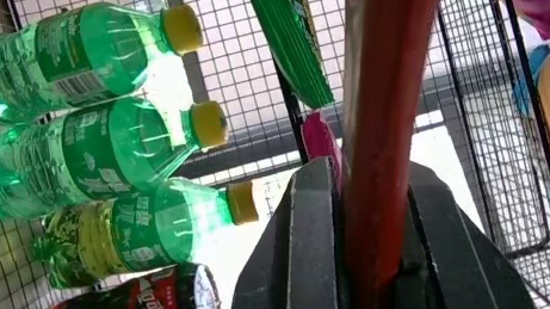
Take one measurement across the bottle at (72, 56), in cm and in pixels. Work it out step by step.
Physical size ≈ 5.6 cm
Opposite edges: (60, 15), (86, 103)
Size in the image = sqrt((86 - 60)^2 + (103 - 15)^2) = 92 px
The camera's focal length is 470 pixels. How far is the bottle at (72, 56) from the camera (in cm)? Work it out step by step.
Distance from the camera = focal length * physical size / size in the image = 470 * 5.6 / 92 = 28.6 cm
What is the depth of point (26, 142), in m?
0.299
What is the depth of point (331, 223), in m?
0.072
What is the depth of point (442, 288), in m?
0.061
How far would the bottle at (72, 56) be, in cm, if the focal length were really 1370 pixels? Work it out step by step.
Distance from the camera = focal length * physical size / size in the image = 1370 * 5.6 / 92 = 83.4 cm
